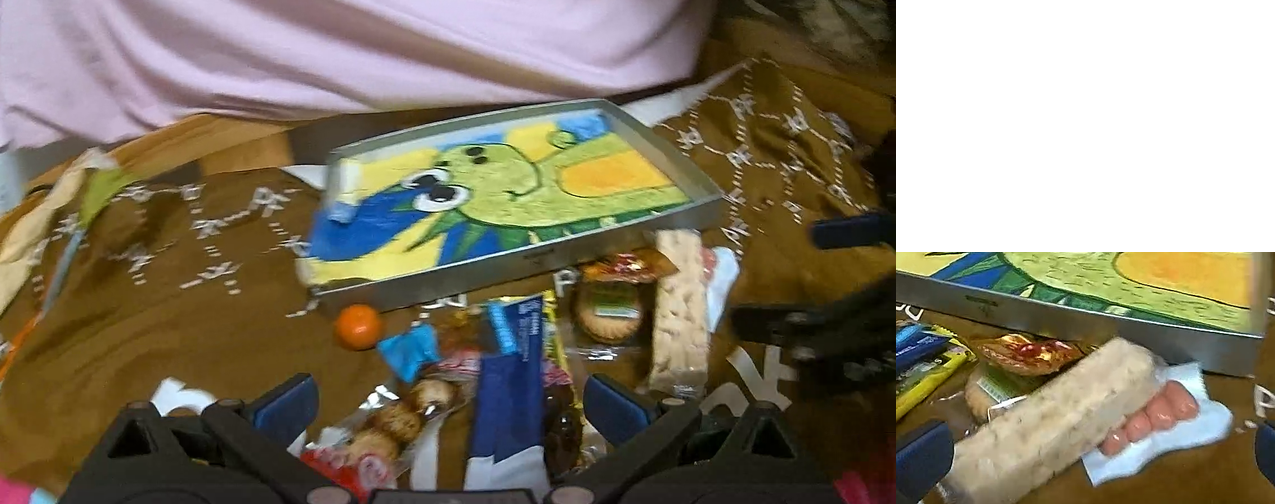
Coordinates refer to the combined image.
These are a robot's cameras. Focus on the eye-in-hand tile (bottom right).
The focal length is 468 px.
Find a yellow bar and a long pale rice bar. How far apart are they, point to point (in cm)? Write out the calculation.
Yellow bar: pixel (911, 391), depth ≈ 25.7 cm
Long pale rice bar: pixel (1054, 416), depth ≈ 22.3 cm
Gap in the image plane ≈ 9.0 cm
Depth gap = 25.7 − 22.3 = 3.4 cm
Total distance = √(gap in the image plane² + depth gap²) = √(9.0² + 3.4²) = 9.6 cm
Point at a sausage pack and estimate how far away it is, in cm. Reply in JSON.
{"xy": [1154, 423], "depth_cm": 25.7}
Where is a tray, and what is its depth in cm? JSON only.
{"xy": [1092, 323], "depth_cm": 29.1}
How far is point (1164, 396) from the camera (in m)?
0.270
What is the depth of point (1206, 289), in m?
0.360
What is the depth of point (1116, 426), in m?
0.245
